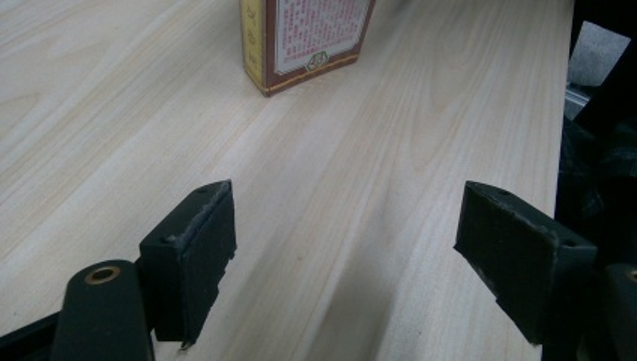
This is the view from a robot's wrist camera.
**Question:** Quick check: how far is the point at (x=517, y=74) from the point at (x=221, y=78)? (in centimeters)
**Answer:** ~18 cm.

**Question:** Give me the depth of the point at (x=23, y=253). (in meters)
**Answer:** ~0.11 m.

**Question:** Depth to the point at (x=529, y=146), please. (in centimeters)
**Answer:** ~17 cm.

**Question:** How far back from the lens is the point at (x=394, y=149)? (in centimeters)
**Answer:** ~16 cm.

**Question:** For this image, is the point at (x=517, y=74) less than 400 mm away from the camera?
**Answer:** Yes.

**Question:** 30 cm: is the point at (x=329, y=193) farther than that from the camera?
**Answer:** No.

